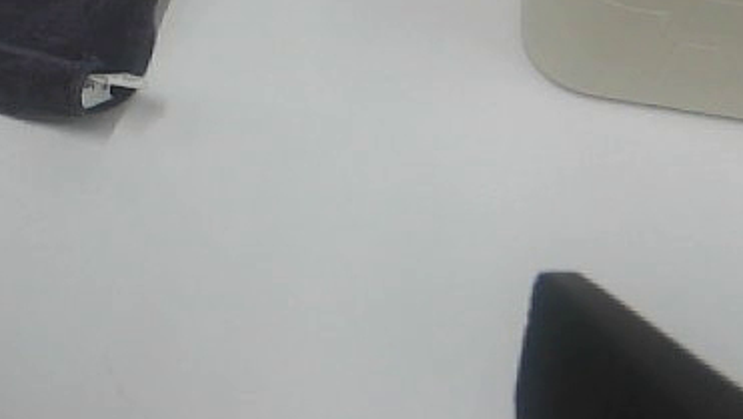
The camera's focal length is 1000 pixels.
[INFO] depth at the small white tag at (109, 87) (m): 0.423
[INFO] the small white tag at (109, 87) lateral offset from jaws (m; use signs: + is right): -0.050
